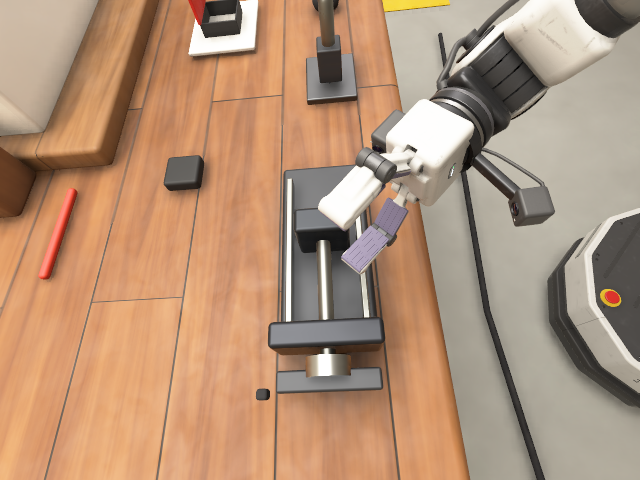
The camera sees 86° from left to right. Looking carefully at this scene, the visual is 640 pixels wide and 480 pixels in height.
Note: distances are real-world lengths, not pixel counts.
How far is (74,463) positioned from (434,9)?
2260 millimetres

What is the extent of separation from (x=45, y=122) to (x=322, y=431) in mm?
580

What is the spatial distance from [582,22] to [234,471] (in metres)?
0.47

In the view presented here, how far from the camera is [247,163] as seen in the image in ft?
1.66

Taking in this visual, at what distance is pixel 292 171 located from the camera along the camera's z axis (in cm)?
47.3

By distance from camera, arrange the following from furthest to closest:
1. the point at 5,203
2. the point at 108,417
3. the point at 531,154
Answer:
the point at 531,154, the point at 5,203, the point at 108,417

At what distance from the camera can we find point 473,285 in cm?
118.1

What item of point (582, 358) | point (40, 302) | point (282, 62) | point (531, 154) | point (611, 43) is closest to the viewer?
point (611, 43)

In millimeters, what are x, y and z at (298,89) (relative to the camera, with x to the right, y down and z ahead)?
(-35, -247, 562)

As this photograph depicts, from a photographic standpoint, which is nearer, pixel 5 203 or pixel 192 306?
pixel 192 306

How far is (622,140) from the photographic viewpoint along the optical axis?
4.522ft

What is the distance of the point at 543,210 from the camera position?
25.2cm

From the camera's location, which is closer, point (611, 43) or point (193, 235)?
point (611, 43)

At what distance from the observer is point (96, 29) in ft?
2.02

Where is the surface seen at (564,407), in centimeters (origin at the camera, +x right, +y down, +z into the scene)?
(71.8, 49.2, 100.4)

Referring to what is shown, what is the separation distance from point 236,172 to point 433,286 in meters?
0.31

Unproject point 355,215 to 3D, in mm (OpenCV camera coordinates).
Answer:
(24, -16, 228)

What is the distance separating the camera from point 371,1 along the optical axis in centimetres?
64.5

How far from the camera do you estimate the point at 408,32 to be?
1.77 metres

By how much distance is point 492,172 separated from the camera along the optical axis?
0.905ft

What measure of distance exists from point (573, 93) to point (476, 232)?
868mm

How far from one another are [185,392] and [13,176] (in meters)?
0.40

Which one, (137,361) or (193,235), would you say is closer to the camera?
(137,361)
